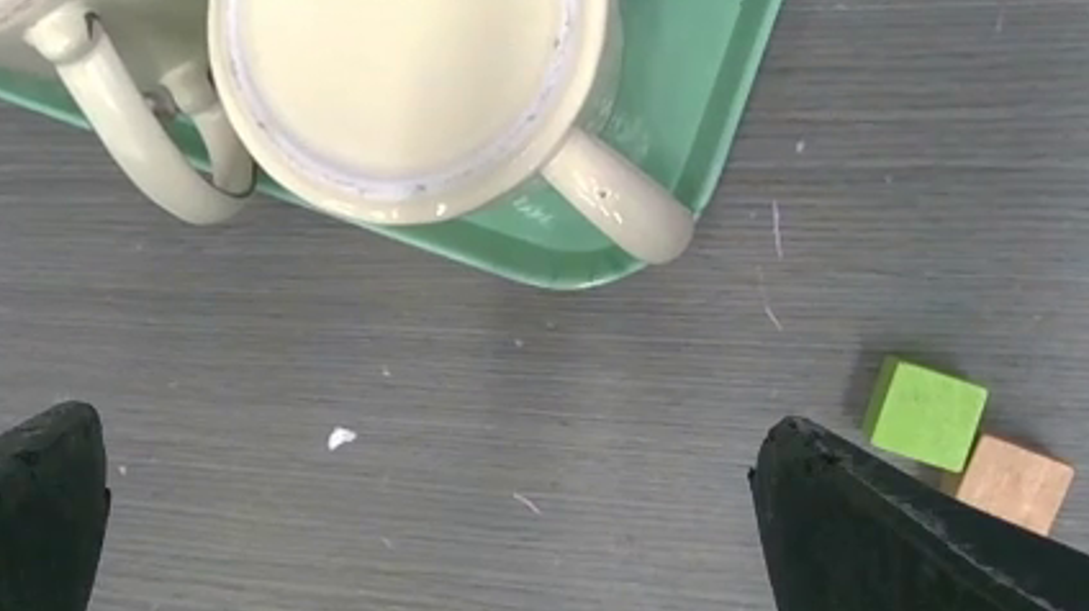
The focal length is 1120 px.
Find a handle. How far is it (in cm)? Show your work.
Pixel: (602, 183)
Opposite edges: (559, 151), (681, 249)
Apparent span = sqrt((681 - 559)^2 + (249 - 151)^2) = 156 px
Actual span ≈ 3.9 cm
Distance = focal length * actual span / apparent span = 1120 * 3.9 / 156 = 28.0 cm
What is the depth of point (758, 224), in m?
0.331
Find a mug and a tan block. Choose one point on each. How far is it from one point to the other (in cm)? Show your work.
Mug: pixel (412, 34), depth ≈ 26.5 cm
Tan block: pixel (1010, 483), depth ≈ 29.2 cm
Difference in the image plane ≈ 19.3 cm
Depth difference = 29.2 - 26.5 = 2.7 cm
Straight-line distance = sqrt(difference in the image plane^2 + depth difference^2) = sqrt(19.3^2 + 2.7^2) = 19.5 cm
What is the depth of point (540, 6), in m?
0.256
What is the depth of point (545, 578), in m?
0.352
